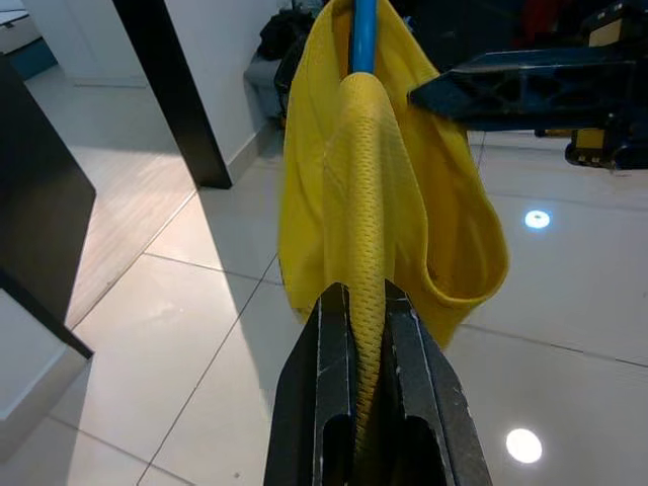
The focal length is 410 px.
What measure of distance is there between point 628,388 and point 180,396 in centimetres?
101.5

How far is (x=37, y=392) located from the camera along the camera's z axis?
0.987 metres

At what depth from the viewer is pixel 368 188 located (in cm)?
9.2

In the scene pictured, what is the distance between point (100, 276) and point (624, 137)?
141.1cm

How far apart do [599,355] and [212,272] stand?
103.7 cm

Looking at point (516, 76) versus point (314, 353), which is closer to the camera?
point (314, 353)

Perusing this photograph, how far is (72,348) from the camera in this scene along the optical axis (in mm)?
1047

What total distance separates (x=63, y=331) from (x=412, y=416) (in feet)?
3.902

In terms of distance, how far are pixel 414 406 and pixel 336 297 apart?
0.027m

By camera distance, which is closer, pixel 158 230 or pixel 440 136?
pixel 440 136

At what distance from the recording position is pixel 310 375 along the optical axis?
0.070 m

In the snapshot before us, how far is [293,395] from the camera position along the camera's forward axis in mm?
69

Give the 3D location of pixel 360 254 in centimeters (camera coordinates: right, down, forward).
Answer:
(0.7, 0.3, 8.4)

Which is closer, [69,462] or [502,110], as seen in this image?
[502,110]

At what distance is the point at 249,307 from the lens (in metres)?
1.144

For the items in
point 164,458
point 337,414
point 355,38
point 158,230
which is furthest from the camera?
point 158,230

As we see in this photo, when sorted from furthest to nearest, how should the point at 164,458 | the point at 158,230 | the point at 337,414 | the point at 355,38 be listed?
the point at 158,230 > the point at 164,458 > the point at 355,38 > the point at 337,414

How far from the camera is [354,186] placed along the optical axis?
0.094 m

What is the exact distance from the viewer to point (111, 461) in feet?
3.013

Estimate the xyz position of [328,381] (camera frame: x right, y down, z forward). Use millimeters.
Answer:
(0, 23, 68)

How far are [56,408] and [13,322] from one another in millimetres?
254

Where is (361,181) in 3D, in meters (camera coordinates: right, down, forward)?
(0.008, -0.013, 0.093)

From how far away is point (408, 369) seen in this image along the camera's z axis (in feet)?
0.231
